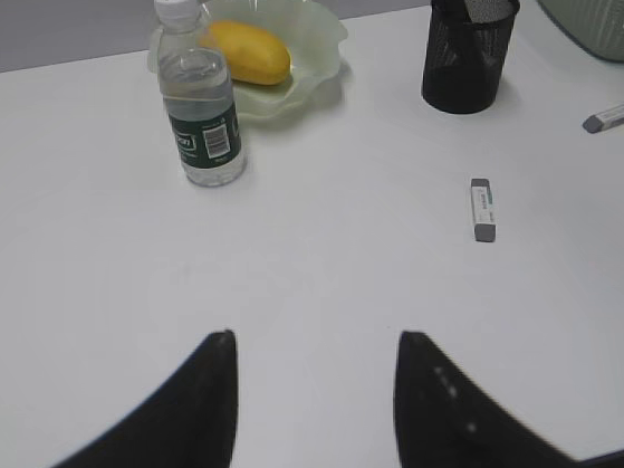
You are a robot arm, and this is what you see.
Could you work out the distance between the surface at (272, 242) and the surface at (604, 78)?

About 16.3 inches.

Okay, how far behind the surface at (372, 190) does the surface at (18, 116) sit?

About 3.6 inches.

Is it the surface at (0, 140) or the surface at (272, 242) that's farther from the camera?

The surface at (0, 140).

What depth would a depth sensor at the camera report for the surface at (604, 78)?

About 23.7 inches.

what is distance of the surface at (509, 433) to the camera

About 3.1 inches.

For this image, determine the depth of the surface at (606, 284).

About 16.7 inches.

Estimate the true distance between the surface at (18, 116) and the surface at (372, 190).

About 15.5 inches.

